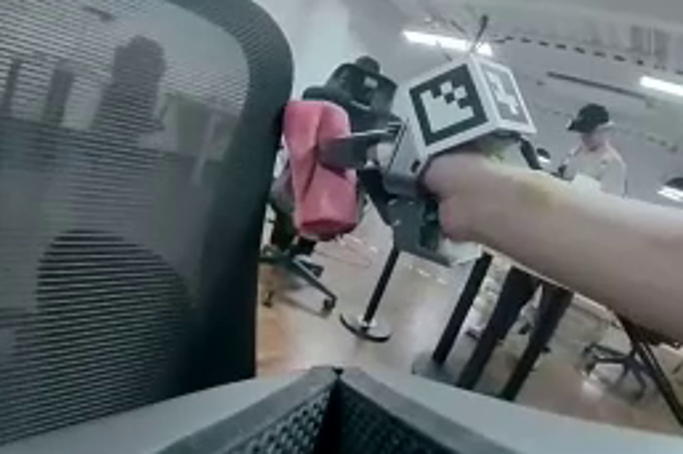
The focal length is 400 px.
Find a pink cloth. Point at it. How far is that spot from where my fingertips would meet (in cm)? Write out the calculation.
Where the fingertips would meet: pixel (360, 366), depth ≈ 11.0 cm
Pink cloth: pixel (328, 197), depth ≈ 39.5 cm
Forward = object depth - fingertip depth = 39.5 - 11.0 = 28.5 cm
Right of the fingertips ≈ -1.3 cm
Down from the fingertips ≈ -3.8 cm
Distance = √(forward² + right² + down²) = √(28.5² + (-1.3)² + (-3.8)²) = 28.8 cm
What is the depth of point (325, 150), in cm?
39.7
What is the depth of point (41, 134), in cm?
21.5
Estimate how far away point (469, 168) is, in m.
0.29
